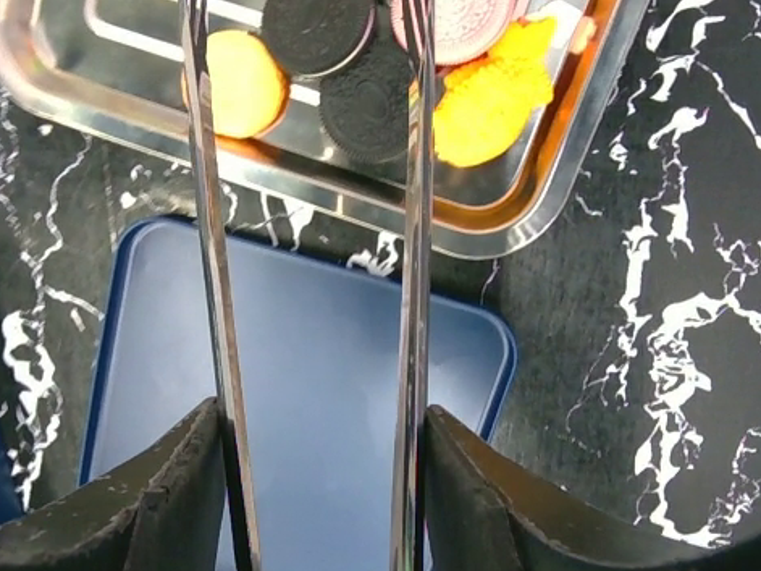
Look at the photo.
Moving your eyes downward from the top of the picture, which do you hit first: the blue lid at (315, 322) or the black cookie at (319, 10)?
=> the black cookie
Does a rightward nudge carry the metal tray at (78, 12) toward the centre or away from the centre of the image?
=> toward the centre
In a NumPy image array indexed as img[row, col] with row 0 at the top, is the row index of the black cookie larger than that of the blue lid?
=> no
